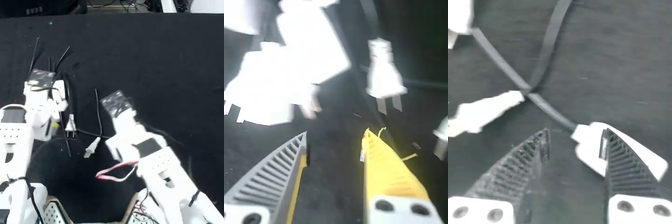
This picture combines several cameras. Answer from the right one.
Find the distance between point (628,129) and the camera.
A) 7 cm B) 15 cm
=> B) 15 cm
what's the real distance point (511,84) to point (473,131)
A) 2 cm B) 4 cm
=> B) 4 cm
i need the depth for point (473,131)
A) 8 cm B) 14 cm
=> B) 14 cm
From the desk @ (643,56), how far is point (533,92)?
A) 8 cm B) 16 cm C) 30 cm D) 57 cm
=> A) 8 cm
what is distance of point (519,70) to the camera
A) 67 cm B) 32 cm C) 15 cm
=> C) 15 cm
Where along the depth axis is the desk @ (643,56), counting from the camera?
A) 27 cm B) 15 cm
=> B) 15 cm
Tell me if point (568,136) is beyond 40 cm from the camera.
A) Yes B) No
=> B) No
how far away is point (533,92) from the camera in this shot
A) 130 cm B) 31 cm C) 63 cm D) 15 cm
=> D) 15 cm
